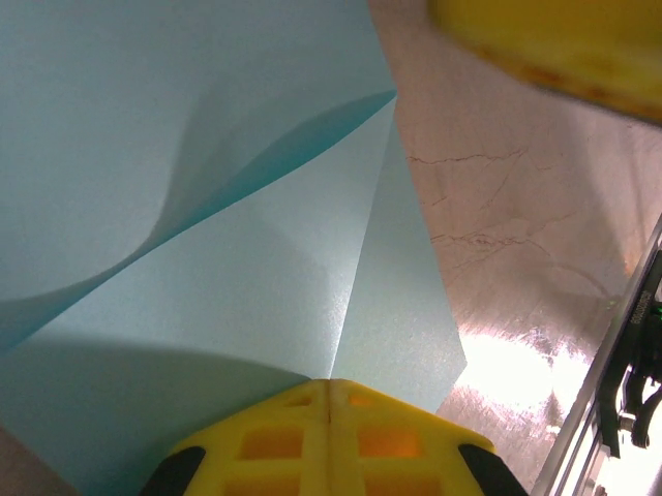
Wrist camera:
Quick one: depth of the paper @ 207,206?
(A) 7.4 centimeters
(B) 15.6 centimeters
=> A
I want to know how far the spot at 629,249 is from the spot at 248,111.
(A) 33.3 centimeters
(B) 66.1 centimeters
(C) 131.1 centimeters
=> A
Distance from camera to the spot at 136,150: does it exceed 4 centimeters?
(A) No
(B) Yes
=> B
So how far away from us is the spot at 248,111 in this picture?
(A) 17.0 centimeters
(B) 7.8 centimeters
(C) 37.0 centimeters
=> B
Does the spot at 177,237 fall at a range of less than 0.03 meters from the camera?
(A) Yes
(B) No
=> B
